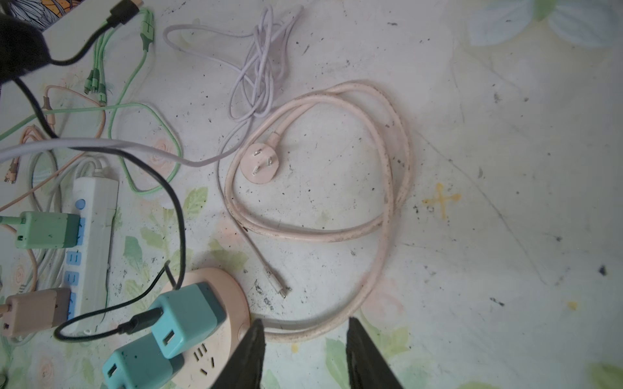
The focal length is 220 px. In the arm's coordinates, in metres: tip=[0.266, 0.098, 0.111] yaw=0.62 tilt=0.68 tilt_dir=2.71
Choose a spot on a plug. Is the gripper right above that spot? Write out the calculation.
Plug: pixel (193, 312)
Going straight down, the gripper lands at: (347, 280)
Error right in the image ≈ -0.111 m
Error up in the image ≈ -0.019 m
Image right, in the arm's axes = (cos(yaw), sin(yaw)) = (cos(0.62), sin(0.62)) = (0.814, 0.581)
Image up, in the arm's axes = (-sin(yaw), cos(yaw)) = (-0.581, 0.814)
Move = error right * image right + error up * image up = -0.111 * (0.814, 0.581) + (-0.019) * (-0.581, 0.814) = (-0.079, -0.080) m
New position = tip + move = (0.266, 0.098) + (-0.079, -0.080) = (0.187, 0.018) m
Length of the move = sqrt((-0.079)^2 + (-0.080)^2) = 0.112 m
Lined up (within 0.02 m)? 0.112 >= 0.02, so no
